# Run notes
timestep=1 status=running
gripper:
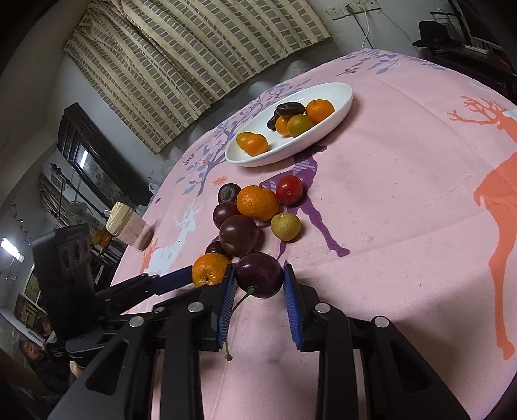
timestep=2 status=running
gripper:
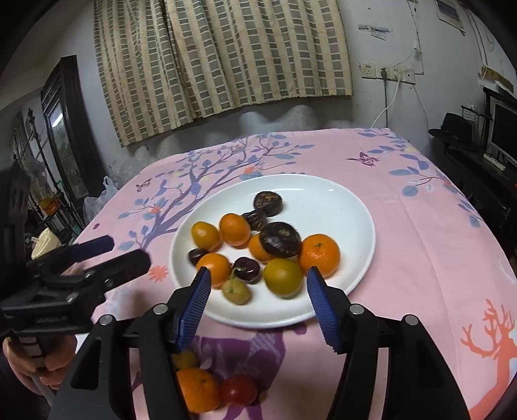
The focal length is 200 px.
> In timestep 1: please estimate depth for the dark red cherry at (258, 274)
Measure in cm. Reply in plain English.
Seen from the camera, the dark red cherry at (258, 274) lies at a depth of 11.0 centimetres.
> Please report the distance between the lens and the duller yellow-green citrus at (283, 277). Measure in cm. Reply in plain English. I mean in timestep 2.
The duller yellow-green citrus at (283, 277) lies at roughly 17.3 centimetres from the camera.
